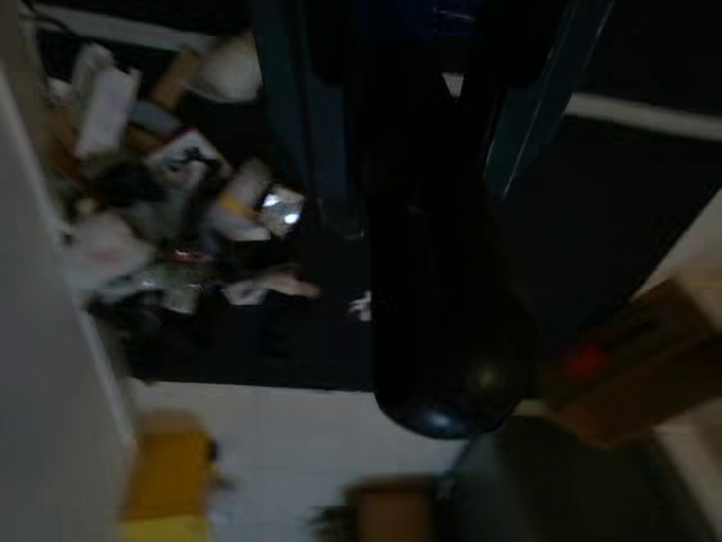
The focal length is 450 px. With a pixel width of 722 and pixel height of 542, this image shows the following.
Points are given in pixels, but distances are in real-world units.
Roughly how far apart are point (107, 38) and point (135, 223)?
312 mm

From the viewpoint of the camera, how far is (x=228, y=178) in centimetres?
86.5

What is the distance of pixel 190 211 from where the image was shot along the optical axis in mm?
882

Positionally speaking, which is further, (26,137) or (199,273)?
(199,273)

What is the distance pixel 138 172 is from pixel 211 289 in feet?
1.04

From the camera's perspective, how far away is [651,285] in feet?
3.83

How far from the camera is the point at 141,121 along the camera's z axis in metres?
0.78

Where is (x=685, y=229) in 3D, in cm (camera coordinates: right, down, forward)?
(75.7, -10.5, 104.8)

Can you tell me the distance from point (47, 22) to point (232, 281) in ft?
1.76

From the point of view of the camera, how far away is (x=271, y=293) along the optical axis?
1058mm

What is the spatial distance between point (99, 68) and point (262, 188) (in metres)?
0.32

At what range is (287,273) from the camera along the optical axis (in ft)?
3.20

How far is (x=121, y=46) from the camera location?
72.5cm

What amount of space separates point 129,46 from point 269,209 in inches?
13.55

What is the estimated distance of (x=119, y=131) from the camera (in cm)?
77.1

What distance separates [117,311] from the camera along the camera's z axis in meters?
0.97

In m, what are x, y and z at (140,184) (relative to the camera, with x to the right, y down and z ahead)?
(-0.395, -0.162, 0.810)

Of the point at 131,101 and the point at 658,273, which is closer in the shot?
the point at 131,101

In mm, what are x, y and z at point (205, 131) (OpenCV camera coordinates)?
(-279, -258, 814)

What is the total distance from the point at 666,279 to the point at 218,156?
3.699 ft
